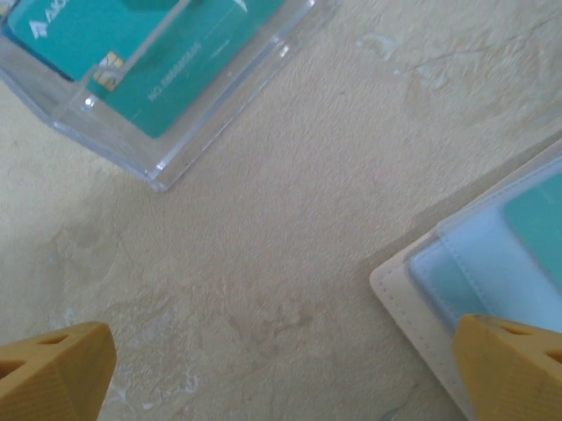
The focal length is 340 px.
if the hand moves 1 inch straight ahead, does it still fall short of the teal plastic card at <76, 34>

Yes

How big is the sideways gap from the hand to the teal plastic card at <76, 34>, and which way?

Should be 2.6 inches left.

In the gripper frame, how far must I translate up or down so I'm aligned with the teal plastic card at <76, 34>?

2.9 inches up in the tool frame.

